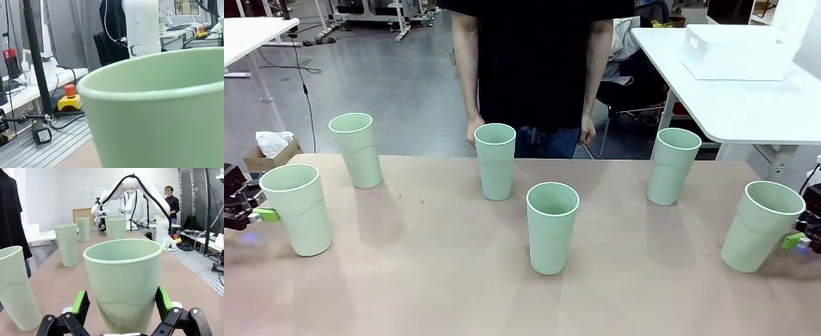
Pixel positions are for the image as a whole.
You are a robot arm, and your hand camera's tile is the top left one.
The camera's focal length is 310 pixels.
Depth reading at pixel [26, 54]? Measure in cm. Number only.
153.4
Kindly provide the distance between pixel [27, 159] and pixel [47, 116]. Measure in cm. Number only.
13.1
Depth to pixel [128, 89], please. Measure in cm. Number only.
16.5
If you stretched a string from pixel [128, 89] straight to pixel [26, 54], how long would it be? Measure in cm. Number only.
144.8
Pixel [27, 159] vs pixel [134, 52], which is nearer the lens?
pixel [27, 159]
